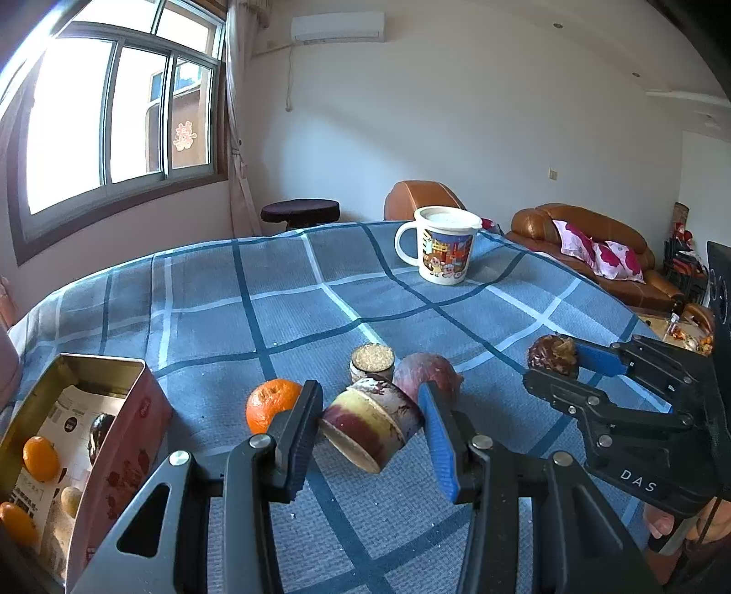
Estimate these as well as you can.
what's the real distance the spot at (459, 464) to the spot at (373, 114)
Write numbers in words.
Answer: Two hundred sixty centimetres.
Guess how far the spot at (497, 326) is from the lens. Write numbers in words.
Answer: Thirty-one centimetres.
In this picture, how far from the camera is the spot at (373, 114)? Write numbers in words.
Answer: One hundred ninety-seven centimetres.
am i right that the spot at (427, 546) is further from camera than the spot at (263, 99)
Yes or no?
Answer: No.
